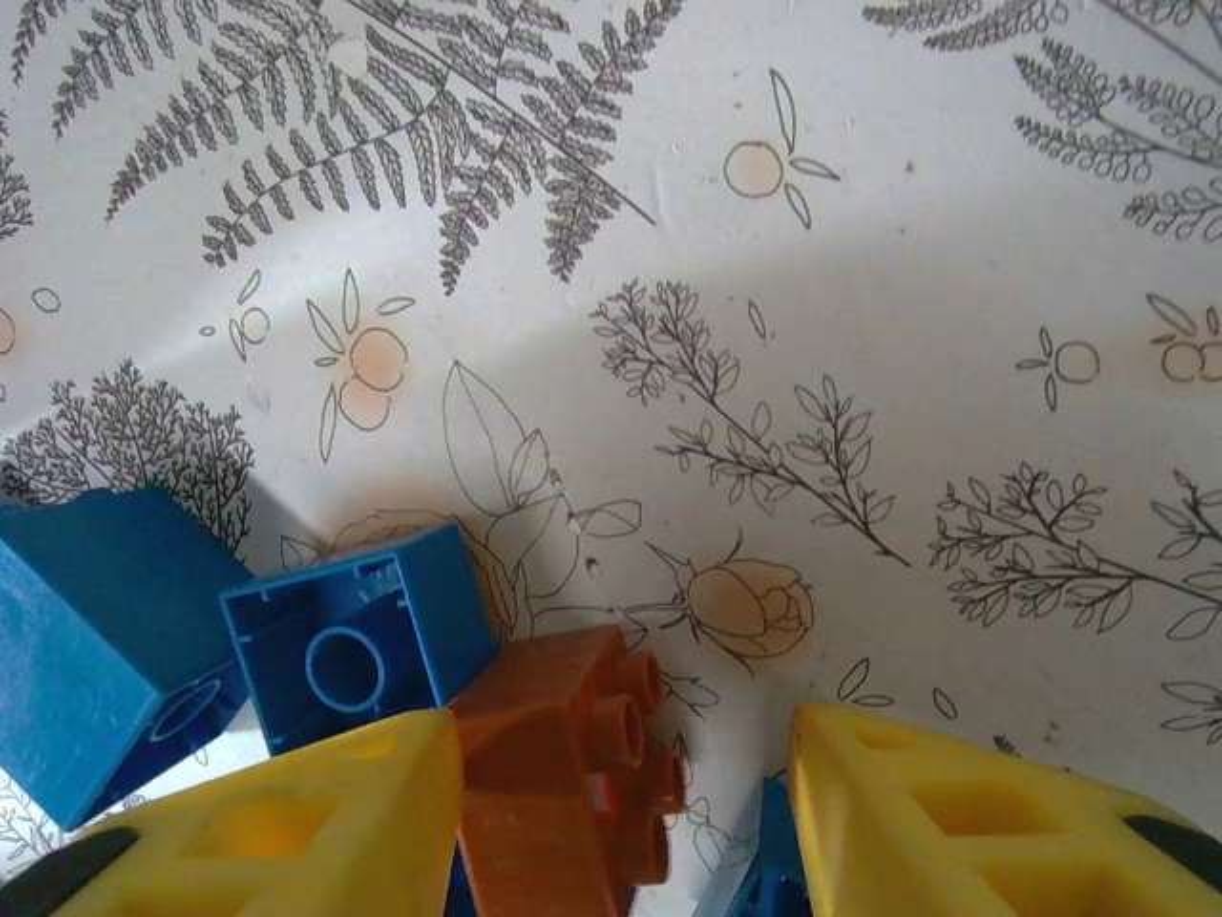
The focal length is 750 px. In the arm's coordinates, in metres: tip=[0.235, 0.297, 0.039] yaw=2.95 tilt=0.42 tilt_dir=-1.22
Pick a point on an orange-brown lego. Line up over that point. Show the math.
Orange-brown lego: pixel (564, 768)
Where the gripper would land: (626, 741)
Error right in the picture ≈ -0.007 m
Error up in the picture ≈ -0.001 m
Picture right, in the arm's axes = (cos(yaw), sin(yaw)) = (cos(2.95), sin(2.95)) = (-0.982, 0.190)
Picture up, in the arm's axes = (-sin(yaw), cos(yaw)) = (-0.190, -0.982)
Move = error right · picture right + error up · picture up = -0.007 · (-0.982, 0.190) + (-0.001) · (-0.190, -0.982) = (0.007, 0.000) m
Target = tip + move = (0.235, 0.297) + (0.007, 0.000) = (0.242, 0.297) m
Length of the move = √(0.007² + 0.000²) = 0.007 m
Lined up to begin with (within 0.02 m)? 0.007 < 0.02, so yes
